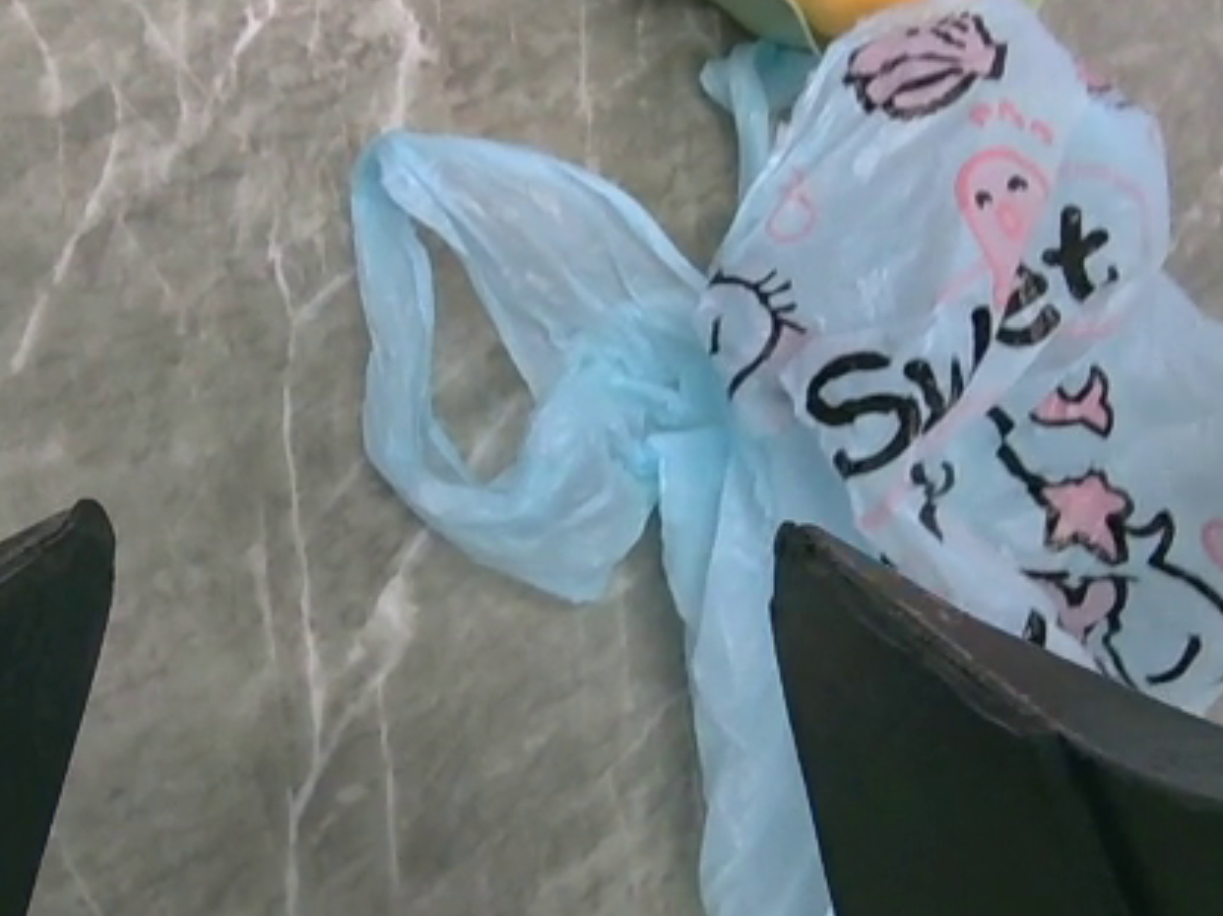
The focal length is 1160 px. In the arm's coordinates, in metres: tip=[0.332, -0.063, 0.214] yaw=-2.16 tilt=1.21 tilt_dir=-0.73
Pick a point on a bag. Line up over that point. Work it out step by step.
Bag: at (937, 356)
Going straight down, the gripper lands at: (216, 666)
Offset right in the image ≈ 0.132 m
Offset up in the image ≈ 0.062 m
Image right, in the arm's axes = (cos(yaw), sin(yaw)) = (cos(-2.16), sin(-2.16)) = (-0.556, -0.831)
Image up, in the arm's axes = (-sin(yaw), cos(yaw)) = (0.831, -0.556)
Move = offset right × image right + offset up × image up = 0.132 × (-0.556, -0.831) + 0.062 × (0.831, -0.556) = (-0.022, -0.144) m
Target = tip + move = (0.332, -0.063) + (-0.022, -0.144) = (0.310, -0.207) m
Distance to move = √((-0.022)² + (-0.144)²) = 0.146 m
Already lined up (within 0.02 m)? 0.146 ≥ 0.02, so no
